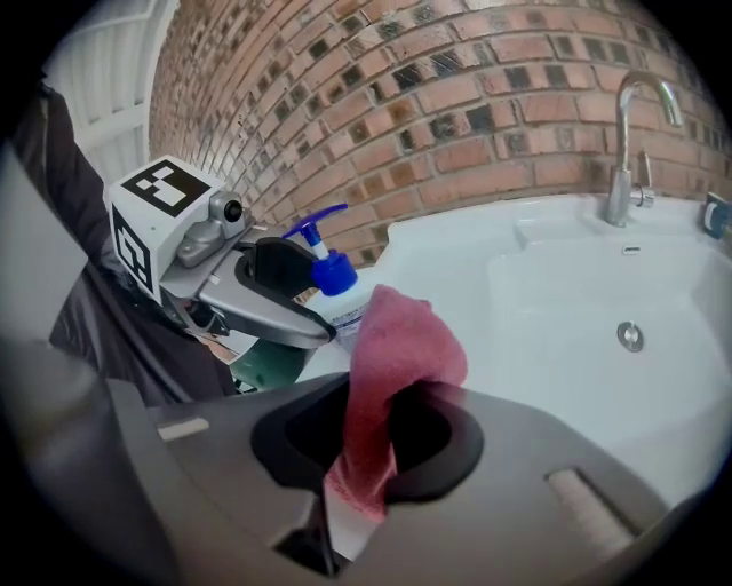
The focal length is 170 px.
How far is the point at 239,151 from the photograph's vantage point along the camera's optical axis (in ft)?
1.430

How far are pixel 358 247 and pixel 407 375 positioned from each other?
1.612 ft

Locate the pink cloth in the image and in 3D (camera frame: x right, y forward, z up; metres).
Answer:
(394, 355), at (0.012, 0.081, -0.032)

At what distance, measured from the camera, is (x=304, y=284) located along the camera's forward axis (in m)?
0.170

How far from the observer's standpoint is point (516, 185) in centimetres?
25.2

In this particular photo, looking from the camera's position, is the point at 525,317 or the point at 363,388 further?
the point at 525,317

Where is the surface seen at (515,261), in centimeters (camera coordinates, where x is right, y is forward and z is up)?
(23.4, 22.6, 4.4)

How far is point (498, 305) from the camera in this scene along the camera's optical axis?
19.5 cm

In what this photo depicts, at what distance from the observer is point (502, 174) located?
252 millimetres

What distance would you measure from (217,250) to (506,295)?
316 millimetres

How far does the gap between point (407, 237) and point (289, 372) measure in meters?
1.337

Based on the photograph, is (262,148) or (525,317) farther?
(262,148)

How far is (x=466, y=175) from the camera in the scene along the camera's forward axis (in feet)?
0.941

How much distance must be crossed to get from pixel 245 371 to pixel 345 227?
1.262m

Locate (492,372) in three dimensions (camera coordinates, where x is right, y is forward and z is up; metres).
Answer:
(0.126, 0.144, -0.085)

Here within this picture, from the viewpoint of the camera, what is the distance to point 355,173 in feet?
1.237

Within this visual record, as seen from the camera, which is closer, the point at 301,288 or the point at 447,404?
the point at 447,404

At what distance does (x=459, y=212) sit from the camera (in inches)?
13.06
